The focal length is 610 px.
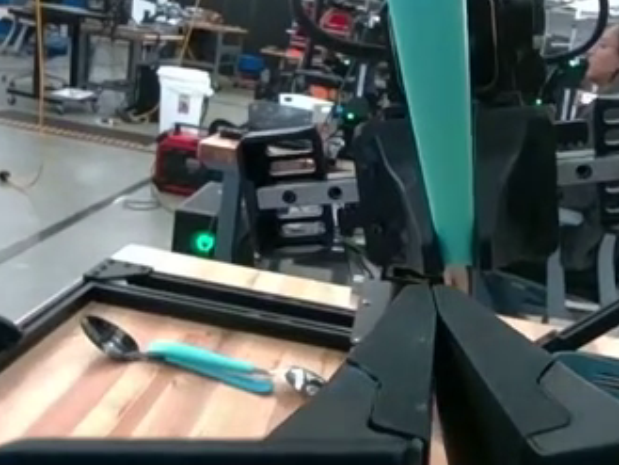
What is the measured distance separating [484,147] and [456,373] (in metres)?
0.151

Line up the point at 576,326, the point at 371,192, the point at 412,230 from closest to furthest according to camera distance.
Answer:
the point at 412,230 → the point at 371,192 → the point at 576,326

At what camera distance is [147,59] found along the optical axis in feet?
17.605

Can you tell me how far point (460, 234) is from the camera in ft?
0.568

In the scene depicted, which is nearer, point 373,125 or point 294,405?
point 373,125

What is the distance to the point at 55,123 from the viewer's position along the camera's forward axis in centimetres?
533.0

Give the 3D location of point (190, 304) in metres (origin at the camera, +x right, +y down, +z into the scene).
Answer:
(-0.134, 0.082, 0.726)

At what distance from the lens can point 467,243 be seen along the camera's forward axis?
174 millimetres

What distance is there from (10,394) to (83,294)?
0.174m

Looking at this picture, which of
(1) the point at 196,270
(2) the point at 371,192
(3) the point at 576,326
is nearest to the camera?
(2) the point at 371,192

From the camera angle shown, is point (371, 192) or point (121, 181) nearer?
point (371, 192)

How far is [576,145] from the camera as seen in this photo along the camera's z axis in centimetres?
23.9

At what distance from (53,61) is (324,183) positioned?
577.8 cm

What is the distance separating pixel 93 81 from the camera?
546.7 cm

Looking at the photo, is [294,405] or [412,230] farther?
[294,405]

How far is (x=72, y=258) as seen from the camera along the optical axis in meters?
2.949

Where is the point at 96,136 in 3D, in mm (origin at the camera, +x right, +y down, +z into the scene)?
(-1741, -802, 5240)

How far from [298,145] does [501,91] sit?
90 mm

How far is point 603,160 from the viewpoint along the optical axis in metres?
0.229

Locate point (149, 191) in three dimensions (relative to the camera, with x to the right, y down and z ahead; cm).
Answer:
(-101.4, -27.2, 405.7)

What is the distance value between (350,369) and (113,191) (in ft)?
13.403

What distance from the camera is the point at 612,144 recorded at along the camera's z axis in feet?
0.767

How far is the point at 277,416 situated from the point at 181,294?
24.5 cm
